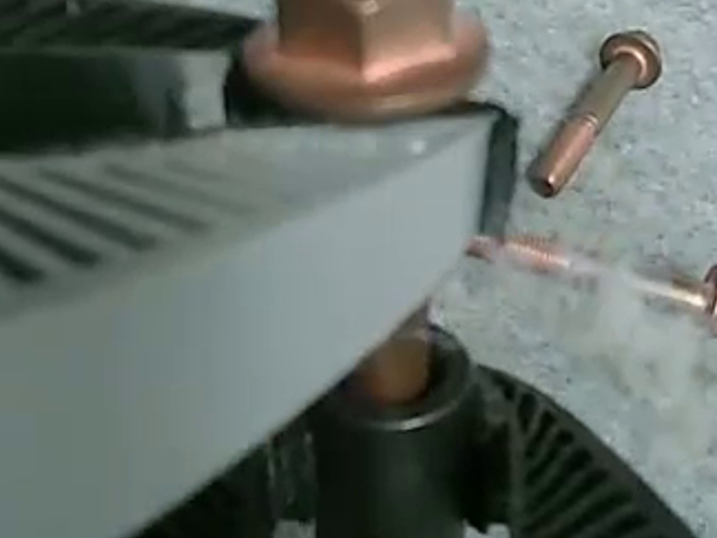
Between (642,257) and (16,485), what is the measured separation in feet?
0.747

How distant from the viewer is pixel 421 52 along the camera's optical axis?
0.285 ft

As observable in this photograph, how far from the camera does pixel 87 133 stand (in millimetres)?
89

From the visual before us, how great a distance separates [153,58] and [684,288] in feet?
0.631

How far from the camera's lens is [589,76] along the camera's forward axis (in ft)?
1.006

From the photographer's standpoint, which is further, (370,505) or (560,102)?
(560,102)

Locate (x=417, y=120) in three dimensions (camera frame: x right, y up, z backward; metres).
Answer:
(0.005, 0.013, -0.088)

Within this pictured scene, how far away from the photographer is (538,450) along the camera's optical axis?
11.2cm

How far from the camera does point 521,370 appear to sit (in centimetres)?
22.9

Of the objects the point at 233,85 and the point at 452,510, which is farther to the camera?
the point at 452,510

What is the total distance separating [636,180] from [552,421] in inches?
6.95

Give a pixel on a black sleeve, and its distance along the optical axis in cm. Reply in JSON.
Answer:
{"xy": [392, 521], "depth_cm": 11.8}

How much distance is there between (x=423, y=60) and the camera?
8.7 cm

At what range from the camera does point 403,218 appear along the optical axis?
76 millimetres

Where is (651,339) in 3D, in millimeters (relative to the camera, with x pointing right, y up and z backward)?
(72, -18, -242)

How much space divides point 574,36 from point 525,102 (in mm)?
41

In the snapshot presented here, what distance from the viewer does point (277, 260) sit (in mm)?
63

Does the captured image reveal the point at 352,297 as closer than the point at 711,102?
Yes
